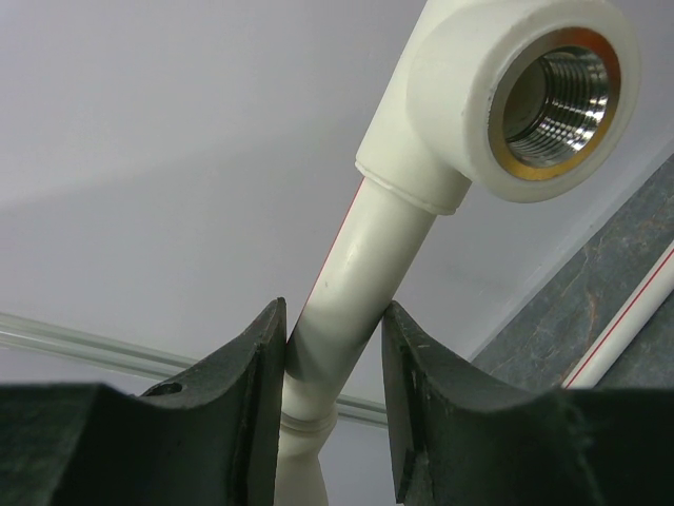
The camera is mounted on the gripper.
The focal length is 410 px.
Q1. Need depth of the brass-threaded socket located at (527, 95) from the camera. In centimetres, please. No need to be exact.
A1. 9 cm.

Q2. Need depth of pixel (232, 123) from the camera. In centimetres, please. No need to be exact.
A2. 44 cm.

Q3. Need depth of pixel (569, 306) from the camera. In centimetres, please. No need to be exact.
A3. 51 cm.

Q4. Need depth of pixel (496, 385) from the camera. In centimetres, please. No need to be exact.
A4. 7 cm.

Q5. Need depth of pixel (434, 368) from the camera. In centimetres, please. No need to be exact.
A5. 8 cm.

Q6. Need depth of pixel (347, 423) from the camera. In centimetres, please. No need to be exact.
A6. 71 cm.

